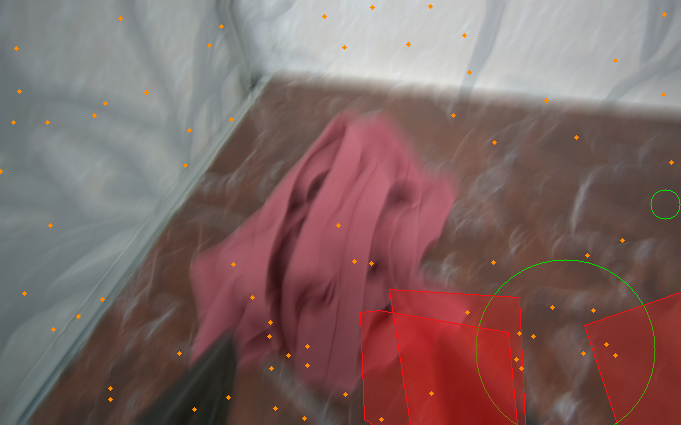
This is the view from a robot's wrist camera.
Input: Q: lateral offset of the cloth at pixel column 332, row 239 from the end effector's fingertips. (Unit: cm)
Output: left: 0.4
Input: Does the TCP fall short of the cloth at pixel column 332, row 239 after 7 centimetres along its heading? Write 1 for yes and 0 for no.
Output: 1
